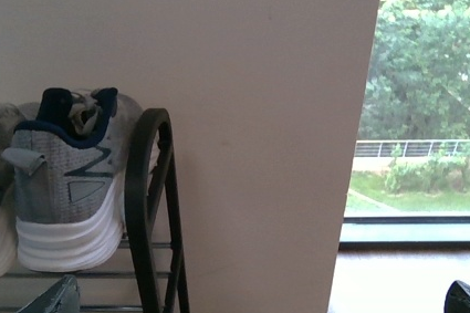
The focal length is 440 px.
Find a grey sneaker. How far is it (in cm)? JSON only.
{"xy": [68, 154], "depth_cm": 31.3}
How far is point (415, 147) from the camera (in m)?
1.004
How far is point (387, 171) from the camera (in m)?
1.040
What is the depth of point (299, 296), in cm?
73.0
